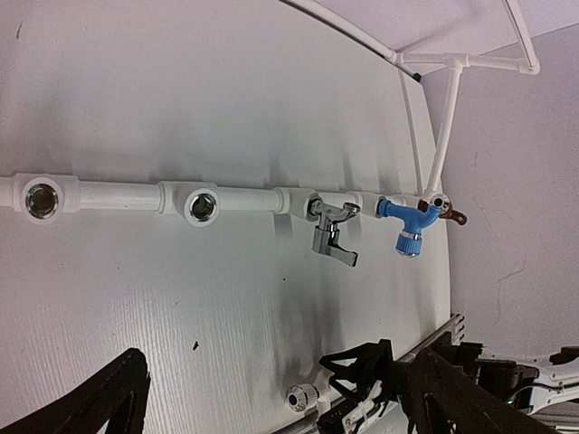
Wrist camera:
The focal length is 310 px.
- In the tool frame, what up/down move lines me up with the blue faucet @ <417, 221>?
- 10.5 cm down
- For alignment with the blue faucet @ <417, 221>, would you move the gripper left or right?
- Right
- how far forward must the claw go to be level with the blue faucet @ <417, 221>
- Approx. 30.9 cm
